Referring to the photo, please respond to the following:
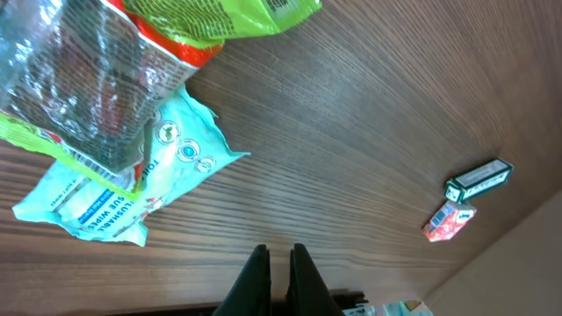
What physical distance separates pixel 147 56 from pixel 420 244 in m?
0.55

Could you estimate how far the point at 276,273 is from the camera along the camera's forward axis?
375 mm

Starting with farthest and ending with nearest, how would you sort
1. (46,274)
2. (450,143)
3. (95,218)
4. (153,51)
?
(450,143) → (46,274) → (95,218) → (153,51)

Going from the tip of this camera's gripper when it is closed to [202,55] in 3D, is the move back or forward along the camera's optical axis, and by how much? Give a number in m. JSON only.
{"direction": "forward", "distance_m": 0.040}

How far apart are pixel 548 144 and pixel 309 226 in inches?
17.58

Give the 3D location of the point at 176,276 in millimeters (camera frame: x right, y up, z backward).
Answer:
(-109, -122, -295)

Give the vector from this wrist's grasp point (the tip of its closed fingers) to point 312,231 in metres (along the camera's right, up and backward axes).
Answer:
(0.038, -0.054, -0.250)

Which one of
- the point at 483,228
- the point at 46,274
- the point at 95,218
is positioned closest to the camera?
the point at 95,218

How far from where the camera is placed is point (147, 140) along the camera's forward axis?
0.16 metres

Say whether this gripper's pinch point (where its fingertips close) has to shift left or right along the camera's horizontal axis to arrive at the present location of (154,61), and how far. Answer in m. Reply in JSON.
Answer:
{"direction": "left", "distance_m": 0.053}

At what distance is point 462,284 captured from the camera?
2.539ft

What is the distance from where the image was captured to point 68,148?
13.2 centimetres

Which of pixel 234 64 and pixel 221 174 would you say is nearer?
pixel 234 64

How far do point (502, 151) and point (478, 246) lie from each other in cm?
38.5

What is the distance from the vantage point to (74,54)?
0.351 ft

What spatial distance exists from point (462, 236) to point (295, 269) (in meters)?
0.66

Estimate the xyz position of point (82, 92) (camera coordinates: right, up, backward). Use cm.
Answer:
(-7.9, 2.6, -11.2)

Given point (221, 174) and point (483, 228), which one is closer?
point (221, 174)

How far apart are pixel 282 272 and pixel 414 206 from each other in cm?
21.1

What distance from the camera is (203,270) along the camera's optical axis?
307 mm

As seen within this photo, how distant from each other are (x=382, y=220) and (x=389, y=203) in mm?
38

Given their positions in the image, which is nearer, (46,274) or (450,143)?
(46,274)

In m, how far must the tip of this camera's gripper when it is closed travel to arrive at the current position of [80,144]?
0.10

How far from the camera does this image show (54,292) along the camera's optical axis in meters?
0.24

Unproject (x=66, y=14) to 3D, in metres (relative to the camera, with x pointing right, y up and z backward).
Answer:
(-0.077, 0.052, -0.101)

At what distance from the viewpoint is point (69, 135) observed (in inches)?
4.75

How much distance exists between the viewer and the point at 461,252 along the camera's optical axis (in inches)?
26.10
